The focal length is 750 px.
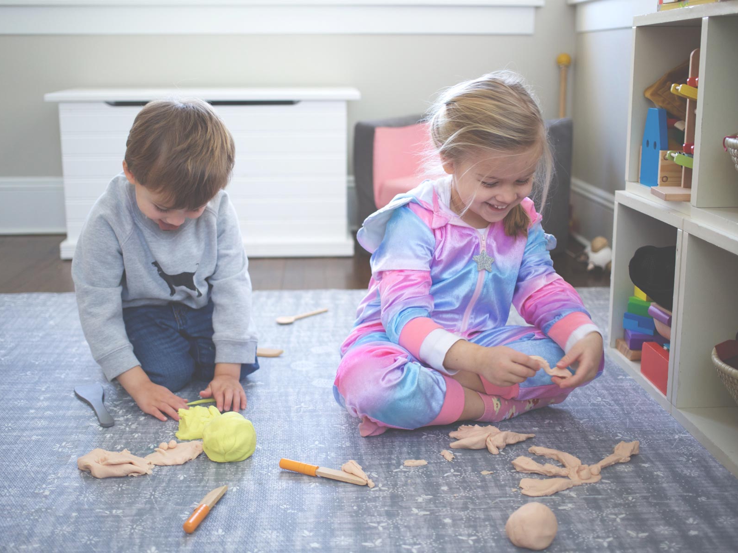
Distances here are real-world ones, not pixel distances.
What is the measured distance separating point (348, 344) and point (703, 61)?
0.65 metres

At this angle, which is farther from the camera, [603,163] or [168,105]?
[603,163]

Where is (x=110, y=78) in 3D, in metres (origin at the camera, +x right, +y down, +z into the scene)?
(-0.86, -0.66, 2.46)

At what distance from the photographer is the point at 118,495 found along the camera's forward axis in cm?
90

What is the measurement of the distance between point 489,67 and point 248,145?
0.90 m

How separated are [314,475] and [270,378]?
359 mm

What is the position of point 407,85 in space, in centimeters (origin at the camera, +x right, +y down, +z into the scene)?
(13, -65, 254)

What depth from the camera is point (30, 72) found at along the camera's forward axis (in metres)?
2.44

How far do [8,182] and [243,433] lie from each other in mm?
1941

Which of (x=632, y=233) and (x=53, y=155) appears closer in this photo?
(x=632, y=233)

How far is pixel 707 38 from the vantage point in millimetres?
1023

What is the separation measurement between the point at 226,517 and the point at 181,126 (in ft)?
1.78

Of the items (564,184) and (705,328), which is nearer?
(705,328)

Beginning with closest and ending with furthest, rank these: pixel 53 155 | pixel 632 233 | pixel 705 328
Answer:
1. pixel 705 328
2. pixel 632 233
3. pixel 53 155

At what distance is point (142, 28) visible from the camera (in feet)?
7.93

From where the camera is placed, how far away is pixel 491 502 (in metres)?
0.88

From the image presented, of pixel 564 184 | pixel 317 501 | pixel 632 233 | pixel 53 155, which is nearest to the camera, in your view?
pixel 317 501

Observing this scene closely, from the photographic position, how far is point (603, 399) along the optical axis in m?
1.19

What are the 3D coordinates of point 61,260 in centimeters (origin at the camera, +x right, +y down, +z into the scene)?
(-90, -5, 217)

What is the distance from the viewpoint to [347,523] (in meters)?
0.84

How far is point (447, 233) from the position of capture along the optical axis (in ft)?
3.63

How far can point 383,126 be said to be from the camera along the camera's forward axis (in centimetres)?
225

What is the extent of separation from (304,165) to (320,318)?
2.48ft
